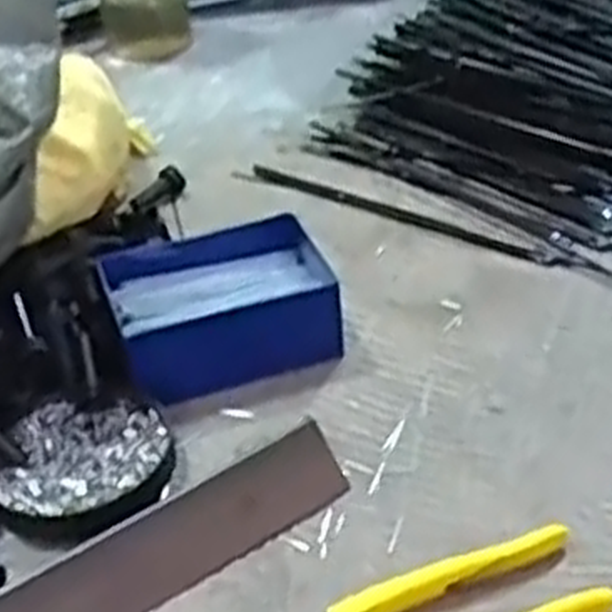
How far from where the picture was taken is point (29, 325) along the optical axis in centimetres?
55.7

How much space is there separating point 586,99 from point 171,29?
38.4cm

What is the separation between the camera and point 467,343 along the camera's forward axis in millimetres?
575

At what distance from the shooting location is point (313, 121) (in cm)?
81.5

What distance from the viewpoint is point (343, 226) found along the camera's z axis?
68.5 centimetres

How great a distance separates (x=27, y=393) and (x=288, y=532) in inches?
5.90

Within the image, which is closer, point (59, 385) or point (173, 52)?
point (59, 385)

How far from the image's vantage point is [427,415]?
532 millimetres

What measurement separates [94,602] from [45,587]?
20 millimetres

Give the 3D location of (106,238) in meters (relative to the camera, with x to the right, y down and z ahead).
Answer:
(-0.111, -0.038, 0.633)

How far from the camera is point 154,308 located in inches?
23.20

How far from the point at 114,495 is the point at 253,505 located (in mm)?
65

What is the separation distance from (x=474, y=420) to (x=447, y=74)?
0.33m

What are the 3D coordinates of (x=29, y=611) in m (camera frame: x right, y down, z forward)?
(-0.110, 0.122, 0.450)

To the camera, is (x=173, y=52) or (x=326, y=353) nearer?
(x=326, y=353)

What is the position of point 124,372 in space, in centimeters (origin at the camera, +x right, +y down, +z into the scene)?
(-8.6, 3.2, 53.9)

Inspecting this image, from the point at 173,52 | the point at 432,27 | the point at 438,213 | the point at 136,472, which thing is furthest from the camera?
the point at 173,52

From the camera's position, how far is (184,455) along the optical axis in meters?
0.53

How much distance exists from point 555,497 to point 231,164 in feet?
1.23

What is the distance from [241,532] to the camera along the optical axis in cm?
47.7

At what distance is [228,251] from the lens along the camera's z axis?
615mm

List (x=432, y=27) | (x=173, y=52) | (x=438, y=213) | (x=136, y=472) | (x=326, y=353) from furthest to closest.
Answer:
(x=173, y=52), (x=432, y=27), (x=438, y=213), (x=326, y=353), (x=136, y=472)

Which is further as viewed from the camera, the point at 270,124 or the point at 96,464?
the point at 270,124
